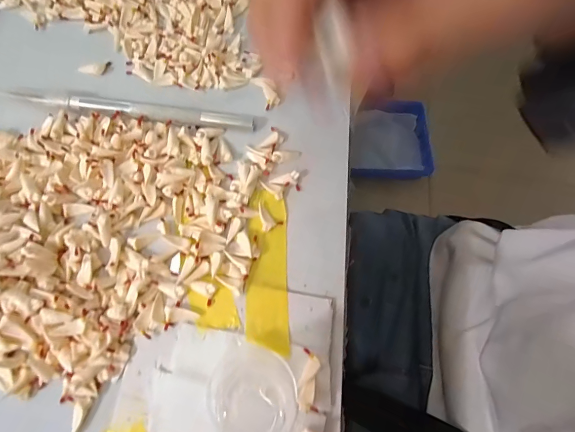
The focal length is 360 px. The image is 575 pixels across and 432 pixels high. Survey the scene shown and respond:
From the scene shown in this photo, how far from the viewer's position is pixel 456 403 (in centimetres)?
27.6

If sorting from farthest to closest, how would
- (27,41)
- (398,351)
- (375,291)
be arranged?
(375,291) > (398,351) > (27,41)

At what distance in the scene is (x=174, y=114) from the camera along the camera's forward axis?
7.56 inches

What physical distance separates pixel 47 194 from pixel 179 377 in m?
0.110

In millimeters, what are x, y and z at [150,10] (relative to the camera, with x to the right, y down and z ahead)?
(-88, -130, 218)

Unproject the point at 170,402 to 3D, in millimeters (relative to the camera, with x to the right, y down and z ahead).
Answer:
(-51, 80, 149)

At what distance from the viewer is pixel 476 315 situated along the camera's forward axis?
299mm

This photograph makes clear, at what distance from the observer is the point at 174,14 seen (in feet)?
0.722

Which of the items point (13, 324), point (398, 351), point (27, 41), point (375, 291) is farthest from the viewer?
point (375, 291)

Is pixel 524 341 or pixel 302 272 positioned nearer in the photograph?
pixel 302 272

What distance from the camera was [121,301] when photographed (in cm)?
15.7

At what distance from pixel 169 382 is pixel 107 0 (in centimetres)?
22.2

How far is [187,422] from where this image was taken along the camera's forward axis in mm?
147

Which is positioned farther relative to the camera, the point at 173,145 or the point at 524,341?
the point at 524,341

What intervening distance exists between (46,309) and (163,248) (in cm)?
5.7

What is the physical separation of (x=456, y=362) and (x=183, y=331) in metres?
0.231

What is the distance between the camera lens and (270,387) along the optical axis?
12.2 centimetres

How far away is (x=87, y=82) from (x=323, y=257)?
0.558ft

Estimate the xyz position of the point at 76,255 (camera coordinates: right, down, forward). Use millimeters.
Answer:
(-100, 19, 159)

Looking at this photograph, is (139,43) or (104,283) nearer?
(104,283)

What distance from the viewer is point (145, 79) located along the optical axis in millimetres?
204

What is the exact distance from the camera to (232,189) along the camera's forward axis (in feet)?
0.601

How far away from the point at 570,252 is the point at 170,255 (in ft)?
0.781
